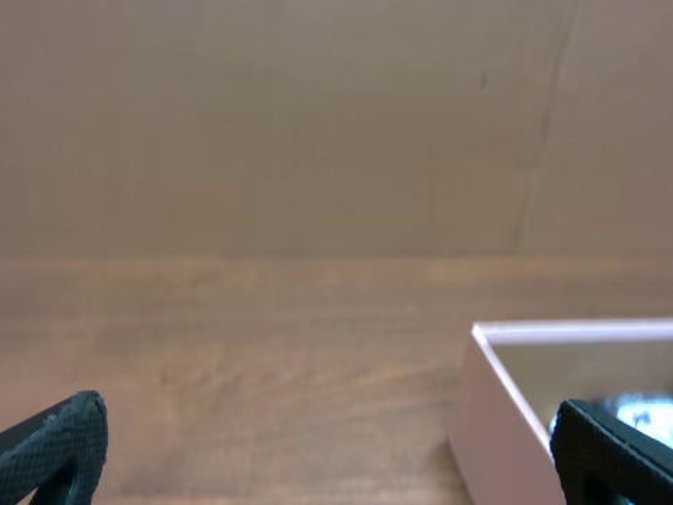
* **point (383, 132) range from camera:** 58.0 centimeters.
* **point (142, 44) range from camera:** 49.9 centimeters.
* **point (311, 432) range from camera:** 34.8 centimeters.
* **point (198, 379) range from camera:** 39.5 centimeters.
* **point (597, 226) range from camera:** 68.4 centimeters.
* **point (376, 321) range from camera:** 49.6 centimeters.
